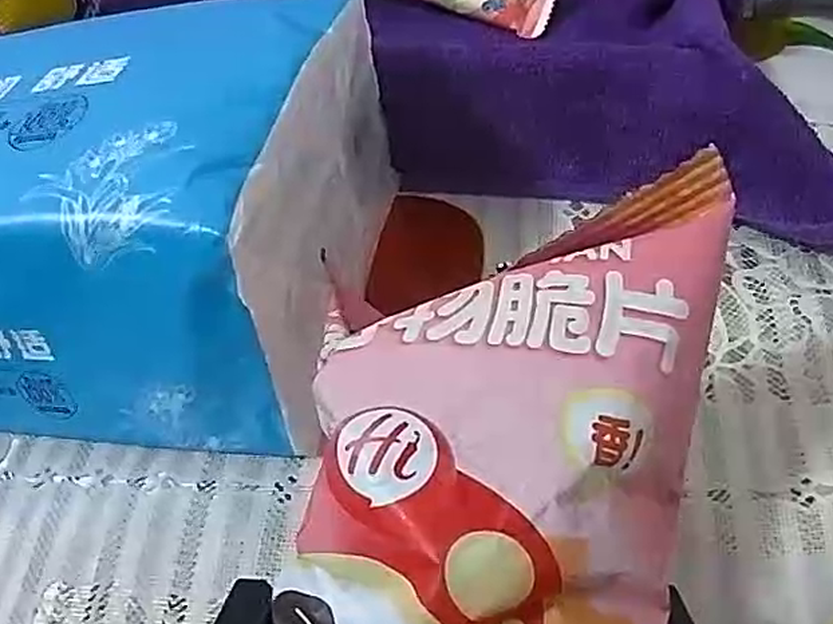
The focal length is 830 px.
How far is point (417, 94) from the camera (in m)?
0.187
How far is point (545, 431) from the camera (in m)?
0.093
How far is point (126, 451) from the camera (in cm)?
15.8
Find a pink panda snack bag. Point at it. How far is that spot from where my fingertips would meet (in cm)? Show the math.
Where the fingertips would meet: at (464, 619), depth ≈ 12.9 cm
Pink panda snack bag: at (473, 596), depth ≈ 8.9 cm
Ahead = object depth - fingertip depth = 8.9 - 12.9 = -4.0 cm
Right of the fingertips ≈ 0.1 cm
Down from the fingertips ≈ -1.4 cm
Distance = sqrt(ahead^2 + right^2 + down^2) = sqrt((-4.0)^2 + 0.1^2 + (-1.4)^2) = 4.2 cm
